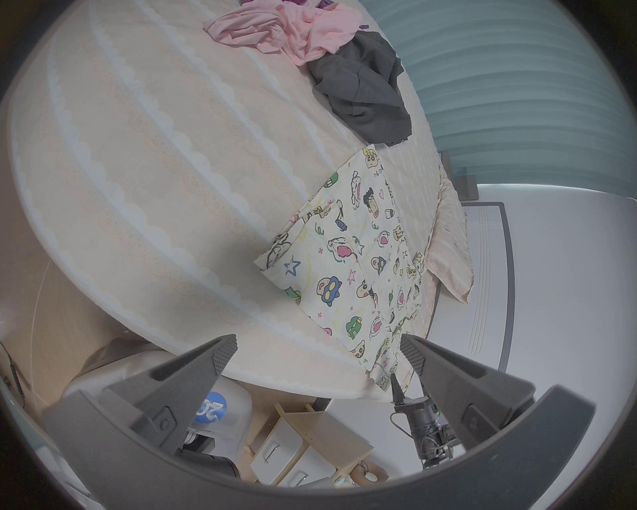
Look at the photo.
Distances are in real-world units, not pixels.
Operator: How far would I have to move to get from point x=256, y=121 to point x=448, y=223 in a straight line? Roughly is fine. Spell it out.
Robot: ninety centimetres
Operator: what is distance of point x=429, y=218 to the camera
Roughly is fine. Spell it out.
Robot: sixty-five centimetres
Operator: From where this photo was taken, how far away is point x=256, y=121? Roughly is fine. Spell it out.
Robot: seventeen centimetres
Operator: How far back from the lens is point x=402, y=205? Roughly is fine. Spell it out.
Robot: forty-four centimetres
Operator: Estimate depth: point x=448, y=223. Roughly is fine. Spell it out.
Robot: seventy-one centimetres
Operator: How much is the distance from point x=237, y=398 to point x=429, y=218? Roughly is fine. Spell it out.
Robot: ninety-two centimetres
